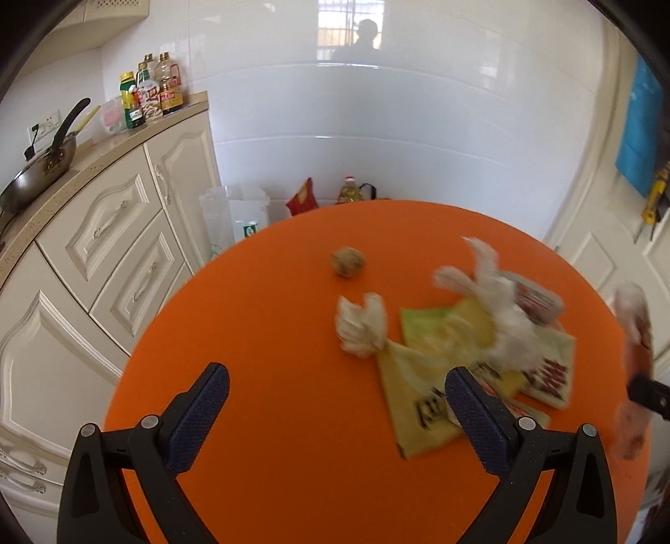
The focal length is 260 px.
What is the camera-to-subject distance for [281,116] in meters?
0.79

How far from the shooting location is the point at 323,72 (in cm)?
64.9

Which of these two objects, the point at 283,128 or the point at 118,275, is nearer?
the point at 118,275

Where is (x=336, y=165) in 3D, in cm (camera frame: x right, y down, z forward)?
(1.0, -45.3, 92.7)

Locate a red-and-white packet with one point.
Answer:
(548, 373)

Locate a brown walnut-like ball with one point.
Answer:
[348,262]

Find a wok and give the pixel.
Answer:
(37, 167)

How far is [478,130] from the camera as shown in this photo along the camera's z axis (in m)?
0.70

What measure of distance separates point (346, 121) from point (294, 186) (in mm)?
359

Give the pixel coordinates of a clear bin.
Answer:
(234, 218)

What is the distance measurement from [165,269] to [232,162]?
570mm

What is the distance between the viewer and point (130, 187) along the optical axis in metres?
0.47

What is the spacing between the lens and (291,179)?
1001mm

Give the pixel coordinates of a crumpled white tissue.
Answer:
(359, 326)

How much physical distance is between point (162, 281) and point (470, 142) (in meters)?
1.11

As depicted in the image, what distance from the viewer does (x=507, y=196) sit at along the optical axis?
0.86 metres

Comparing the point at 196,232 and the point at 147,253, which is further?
the point at 196,232

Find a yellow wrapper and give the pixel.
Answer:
(423, 397)

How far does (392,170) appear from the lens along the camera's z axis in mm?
902

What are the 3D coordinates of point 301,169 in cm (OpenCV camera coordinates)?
(-12.6, -45.3, 95.8)

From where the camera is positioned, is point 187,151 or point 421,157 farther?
point 421,157

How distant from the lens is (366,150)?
2.824 ft

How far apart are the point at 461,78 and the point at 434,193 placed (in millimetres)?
482
